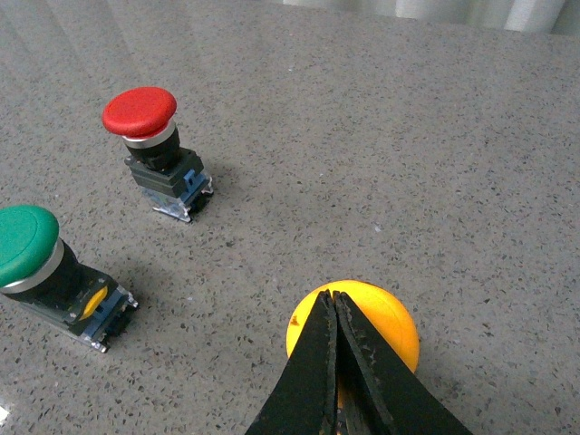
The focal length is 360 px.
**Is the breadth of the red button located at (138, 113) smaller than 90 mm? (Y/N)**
Y

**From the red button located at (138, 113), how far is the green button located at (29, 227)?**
My estimate is 79 mm.

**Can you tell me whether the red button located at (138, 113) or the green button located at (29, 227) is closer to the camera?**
The closer one is the green button.

